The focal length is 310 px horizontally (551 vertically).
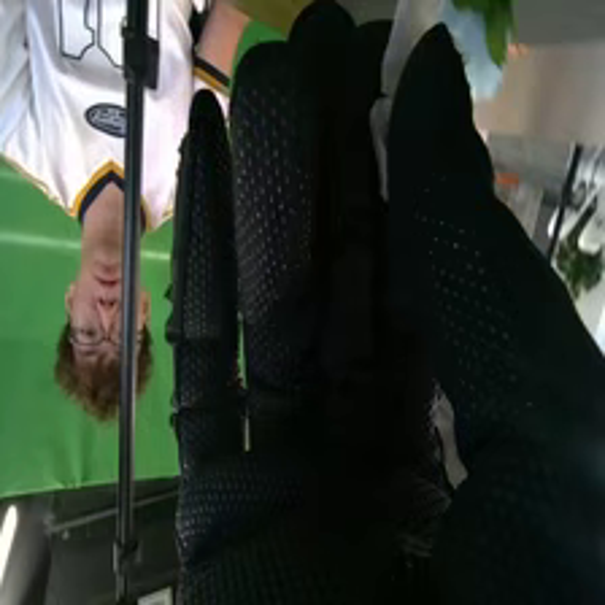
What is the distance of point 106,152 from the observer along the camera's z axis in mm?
683

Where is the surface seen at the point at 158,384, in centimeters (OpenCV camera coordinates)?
(-63.9, 20.6, 131.7)

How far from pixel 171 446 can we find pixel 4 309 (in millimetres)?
660

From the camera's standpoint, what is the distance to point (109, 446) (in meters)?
1.260

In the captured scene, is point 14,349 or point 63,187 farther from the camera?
point 14,349

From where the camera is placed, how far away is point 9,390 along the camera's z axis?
107.6 cm

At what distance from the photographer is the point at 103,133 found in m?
0.670

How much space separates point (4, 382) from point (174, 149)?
896mm

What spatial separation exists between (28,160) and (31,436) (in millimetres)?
796

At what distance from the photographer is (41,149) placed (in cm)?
64.5

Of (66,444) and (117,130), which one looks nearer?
(117,130)

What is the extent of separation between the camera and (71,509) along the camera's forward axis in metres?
2.214

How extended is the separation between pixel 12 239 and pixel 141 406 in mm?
553

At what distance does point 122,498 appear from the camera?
430 mm

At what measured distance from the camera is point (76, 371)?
0.713 m

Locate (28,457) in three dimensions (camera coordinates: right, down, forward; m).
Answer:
(-1.044, 0.334, 1.141)

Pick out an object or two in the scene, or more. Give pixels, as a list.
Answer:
- pale strip [401, 52]
- green leaf [501, 20]

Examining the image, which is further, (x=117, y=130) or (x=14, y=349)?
(x=14, y=349)
